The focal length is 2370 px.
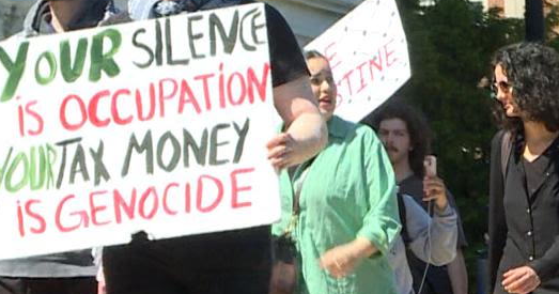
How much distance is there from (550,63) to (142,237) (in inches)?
142

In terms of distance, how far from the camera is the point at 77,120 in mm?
6855

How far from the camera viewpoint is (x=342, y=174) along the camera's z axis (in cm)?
905

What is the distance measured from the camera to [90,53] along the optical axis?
6.87 metres

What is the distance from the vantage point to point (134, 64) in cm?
682

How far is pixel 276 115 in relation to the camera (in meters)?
6.60

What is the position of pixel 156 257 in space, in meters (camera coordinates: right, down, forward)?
(-0.34, 0.31, 6.66)

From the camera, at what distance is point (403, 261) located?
1004 cm

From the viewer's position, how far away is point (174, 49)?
6.75 m

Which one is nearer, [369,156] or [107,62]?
[107,62]

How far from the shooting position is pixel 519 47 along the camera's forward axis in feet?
32.9

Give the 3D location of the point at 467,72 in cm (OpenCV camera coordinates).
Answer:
(247, -98, 3097)

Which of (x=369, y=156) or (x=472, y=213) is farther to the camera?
(x=472, y=213)

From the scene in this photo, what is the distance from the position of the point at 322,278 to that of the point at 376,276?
0.68 feet

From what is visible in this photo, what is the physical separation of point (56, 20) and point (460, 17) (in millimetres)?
23833

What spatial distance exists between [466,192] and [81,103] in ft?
72.2

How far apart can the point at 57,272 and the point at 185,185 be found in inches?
73.3

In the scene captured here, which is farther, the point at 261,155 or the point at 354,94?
the point at 354,94

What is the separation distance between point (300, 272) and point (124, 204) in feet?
8.03

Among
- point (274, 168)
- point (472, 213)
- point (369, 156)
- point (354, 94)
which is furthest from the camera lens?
point (472, 213)

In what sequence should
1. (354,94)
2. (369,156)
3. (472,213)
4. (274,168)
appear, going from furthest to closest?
1. (472,213)
2. (354,94)
3. (369,156)
4. (274,168)

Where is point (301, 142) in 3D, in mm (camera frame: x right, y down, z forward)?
(62, -12, 6507)

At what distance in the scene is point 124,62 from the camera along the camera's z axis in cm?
683
